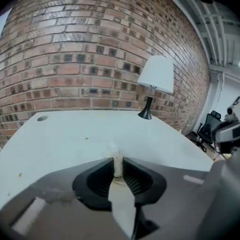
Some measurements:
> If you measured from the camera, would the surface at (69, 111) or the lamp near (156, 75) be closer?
The lamp near (156, 75), I think.
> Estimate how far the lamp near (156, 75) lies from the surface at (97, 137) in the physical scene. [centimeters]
roughly 37.9 cm
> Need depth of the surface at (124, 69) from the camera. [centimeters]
The depth is 37.9 cm.
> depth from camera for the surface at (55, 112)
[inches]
Approximately 12.1 in.
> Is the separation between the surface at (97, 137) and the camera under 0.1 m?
Nope
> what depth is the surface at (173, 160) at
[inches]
Depth: 6.9 in.
